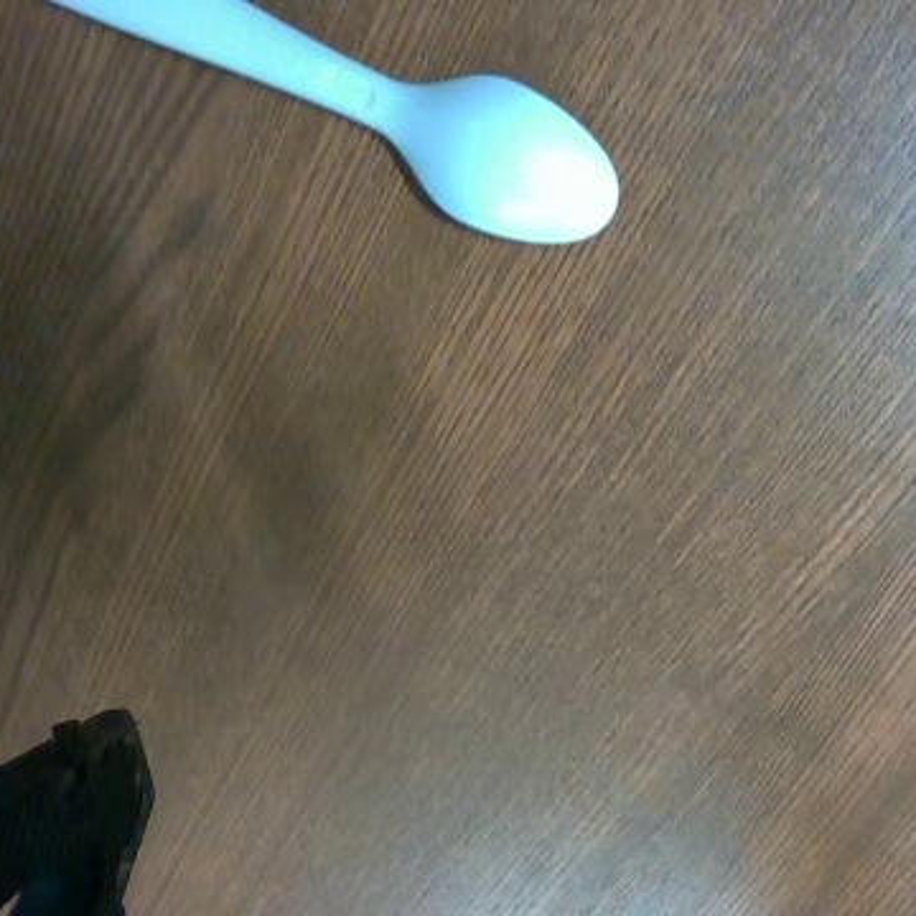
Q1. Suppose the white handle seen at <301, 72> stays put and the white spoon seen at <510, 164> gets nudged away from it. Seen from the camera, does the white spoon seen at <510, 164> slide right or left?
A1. Right.

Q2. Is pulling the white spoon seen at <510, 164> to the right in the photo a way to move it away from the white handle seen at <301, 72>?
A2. Yes.

